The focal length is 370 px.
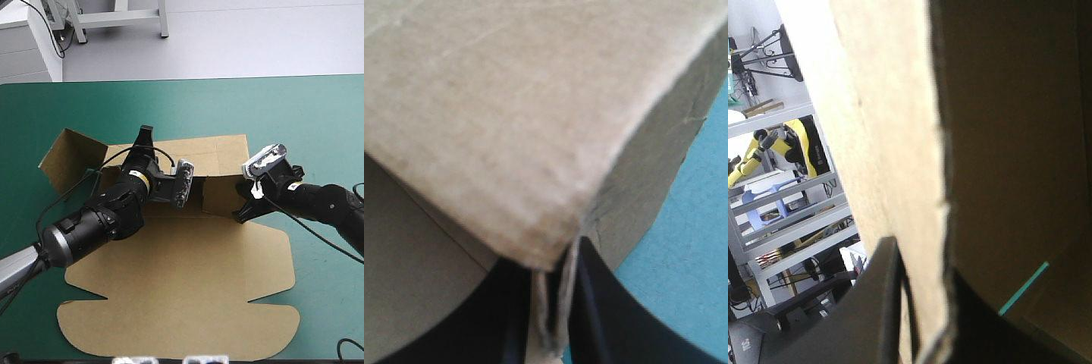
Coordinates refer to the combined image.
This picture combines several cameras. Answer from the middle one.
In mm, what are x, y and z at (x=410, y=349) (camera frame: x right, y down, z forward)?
(-22, 27, 63)

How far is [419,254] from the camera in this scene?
244 mm

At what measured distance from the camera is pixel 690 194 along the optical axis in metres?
0.261

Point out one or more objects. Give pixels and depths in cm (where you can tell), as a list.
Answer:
- cover (637,182)
- doubled board (494,114): 9.9 cm

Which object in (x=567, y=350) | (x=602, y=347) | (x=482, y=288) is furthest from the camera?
(x=567, y=350)

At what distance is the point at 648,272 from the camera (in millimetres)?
239

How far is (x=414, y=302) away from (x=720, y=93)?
26.9cm

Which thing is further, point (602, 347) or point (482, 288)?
point (482, 288)

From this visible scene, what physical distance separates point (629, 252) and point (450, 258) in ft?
0.377

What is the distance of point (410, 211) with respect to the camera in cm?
25.7

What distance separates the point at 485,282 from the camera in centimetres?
9.0

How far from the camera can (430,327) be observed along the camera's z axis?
22.5 cm

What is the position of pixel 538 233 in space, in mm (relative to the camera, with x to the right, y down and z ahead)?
(-2, 12, 85)

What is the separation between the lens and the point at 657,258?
9.54 inches

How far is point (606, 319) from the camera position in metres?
0.076

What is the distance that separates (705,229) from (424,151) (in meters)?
0.210

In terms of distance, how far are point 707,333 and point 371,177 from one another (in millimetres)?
241

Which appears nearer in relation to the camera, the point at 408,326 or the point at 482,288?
the point at 482,288
